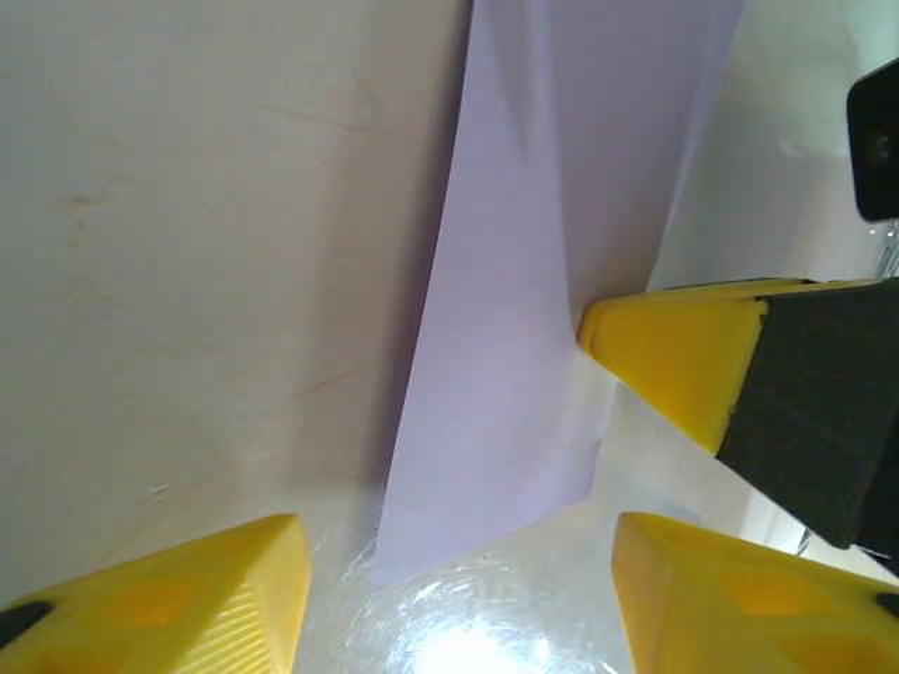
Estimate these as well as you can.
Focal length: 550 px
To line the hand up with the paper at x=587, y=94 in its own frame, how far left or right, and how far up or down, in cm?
right by 3.1 cm, then up by 6.7 cm

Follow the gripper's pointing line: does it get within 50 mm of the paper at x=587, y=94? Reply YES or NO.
NO

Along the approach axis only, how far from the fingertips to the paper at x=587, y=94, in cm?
7.5 cm

